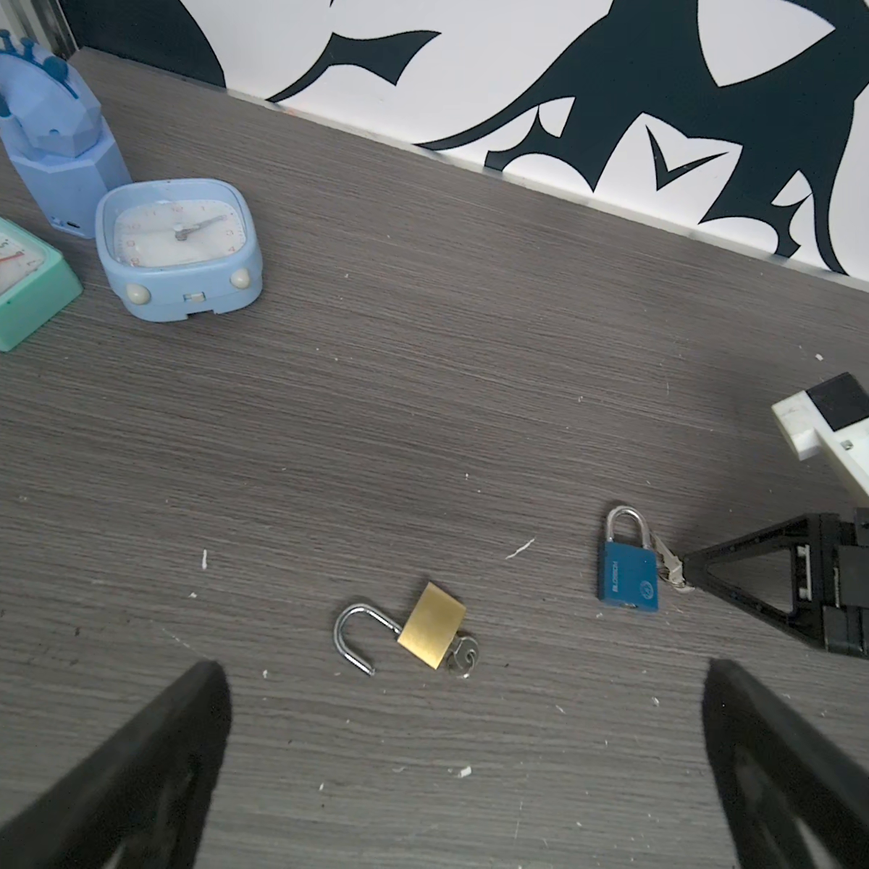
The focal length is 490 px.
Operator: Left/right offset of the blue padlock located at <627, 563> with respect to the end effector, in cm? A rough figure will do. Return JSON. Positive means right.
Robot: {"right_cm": 11}
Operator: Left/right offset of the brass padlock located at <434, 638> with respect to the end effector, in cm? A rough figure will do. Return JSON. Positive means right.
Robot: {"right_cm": -1}
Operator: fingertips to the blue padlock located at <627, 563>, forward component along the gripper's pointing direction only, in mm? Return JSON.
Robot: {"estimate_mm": 177}
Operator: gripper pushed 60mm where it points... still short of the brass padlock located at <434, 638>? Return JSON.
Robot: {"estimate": true}
